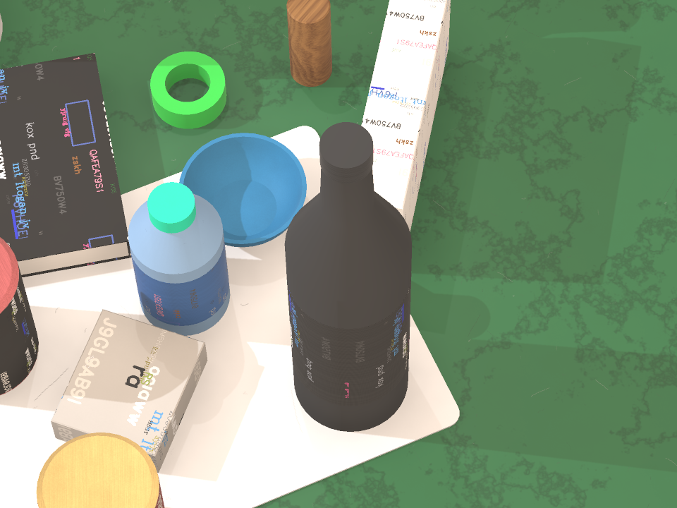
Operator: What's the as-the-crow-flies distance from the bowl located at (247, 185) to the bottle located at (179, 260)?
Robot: Around 0.15 meters.
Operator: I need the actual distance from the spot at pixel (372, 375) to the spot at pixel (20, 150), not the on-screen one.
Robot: Around 0.32 meters.
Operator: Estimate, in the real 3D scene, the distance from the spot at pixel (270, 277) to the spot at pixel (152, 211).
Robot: Around 0.15 meters.
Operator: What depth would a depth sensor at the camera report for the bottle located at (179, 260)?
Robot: Around 1.54 meters.
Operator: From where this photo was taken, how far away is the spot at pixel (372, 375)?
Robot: Around 1.51 meters.
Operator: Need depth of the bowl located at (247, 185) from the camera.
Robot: Around 1.67 meters.
